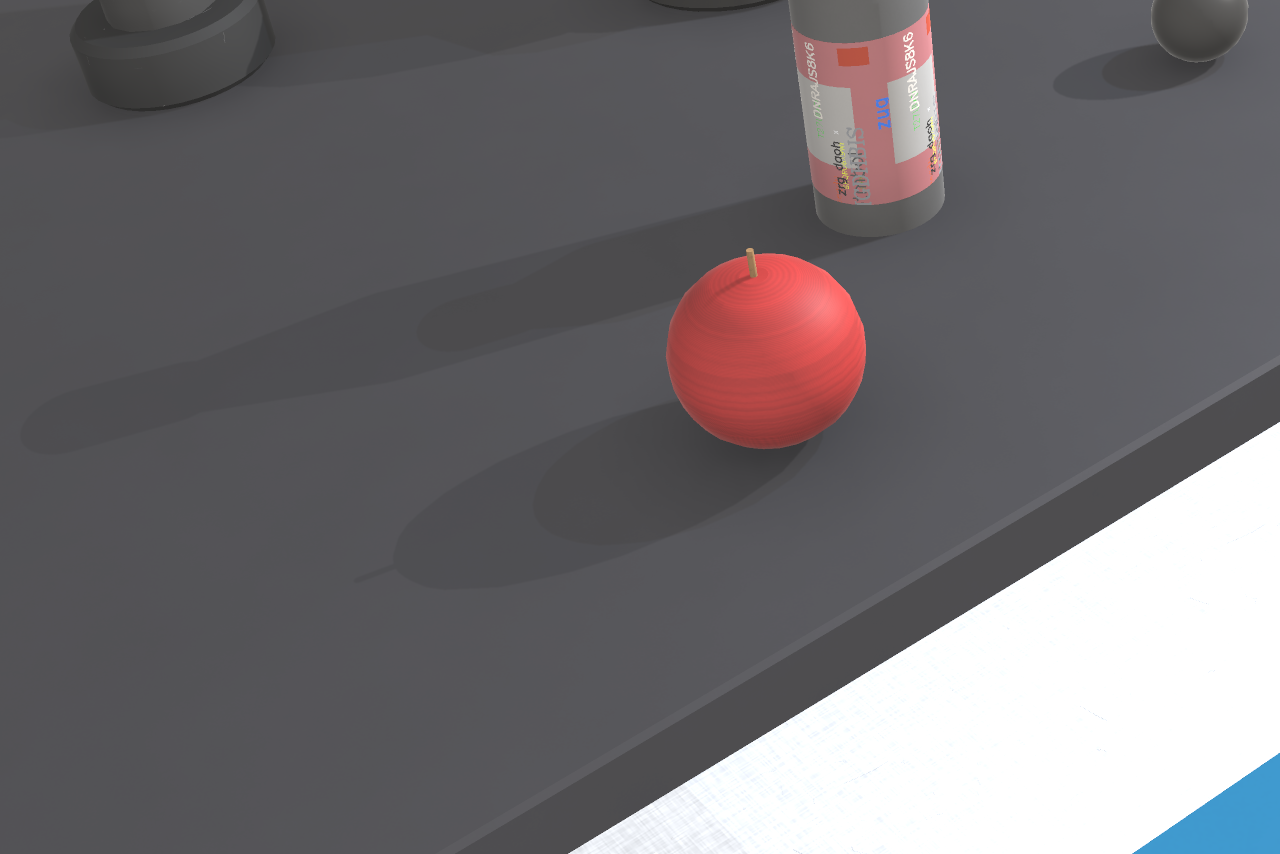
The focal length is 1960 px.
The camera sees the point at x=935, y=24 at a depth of 0.905m.
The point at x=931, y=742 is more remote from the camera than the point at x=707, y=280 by 0.792m.
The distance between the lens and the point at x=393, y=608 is 0.650m.
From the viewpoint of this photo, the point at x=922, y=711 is 1.481m away.
